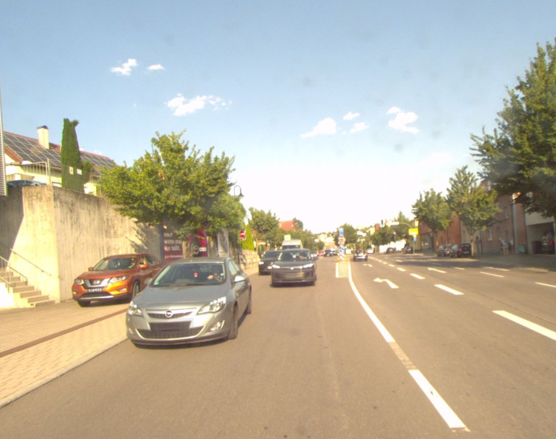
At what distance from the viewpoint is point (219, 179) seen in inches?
671

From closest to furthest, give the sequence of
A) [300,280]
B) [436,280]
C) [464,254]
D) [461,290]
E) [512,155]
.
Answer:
[461,290]
[300,280]
[436,280]
[512,155]
[464,254]

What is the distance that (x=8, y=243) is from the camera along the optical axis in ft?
50.2

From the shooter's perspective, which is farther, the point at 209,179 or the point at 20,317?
the point at 209,179

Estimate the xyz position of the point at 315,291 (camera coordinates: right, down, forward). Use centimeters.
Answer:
(158, 289, 1488)

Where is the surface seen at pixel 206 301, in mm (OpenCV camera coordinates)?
(-1148, 1400, 6431)

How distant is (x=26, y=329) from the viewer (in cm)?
984

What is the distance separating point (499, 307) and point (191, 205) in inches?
488

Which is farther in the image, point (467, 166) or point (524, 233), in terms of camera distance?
point (467, 166)

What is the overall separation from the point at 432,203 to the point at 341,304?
4131 cm

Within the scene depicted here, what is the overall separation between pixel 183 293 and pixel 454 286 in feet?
35.7

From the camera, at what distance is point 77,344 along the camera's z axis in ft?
24.6

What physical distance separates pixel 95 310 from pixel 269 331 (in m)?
7.41

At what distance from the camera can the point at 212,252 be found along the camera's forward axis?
2482 cm

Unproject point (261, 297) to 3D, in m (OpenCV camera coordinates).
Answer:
(-0.50, 2.84, 13.49)

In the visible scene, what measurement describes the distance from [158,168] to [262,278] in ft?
29.1

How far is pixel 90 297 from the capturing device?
12.0 m

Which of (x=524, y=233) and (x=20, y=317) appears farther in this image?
(x=524, y=233)

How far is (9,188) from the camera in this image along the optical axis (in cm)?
1548

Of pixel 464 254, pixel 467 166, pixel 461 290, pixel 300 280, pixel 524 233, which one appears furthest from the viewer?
pixel 464 254

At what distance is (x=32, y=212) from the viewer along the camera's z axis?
15.3m

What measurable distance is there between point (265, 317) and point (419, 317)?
12.2 feet

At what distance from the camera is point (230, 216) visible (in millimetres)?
24678
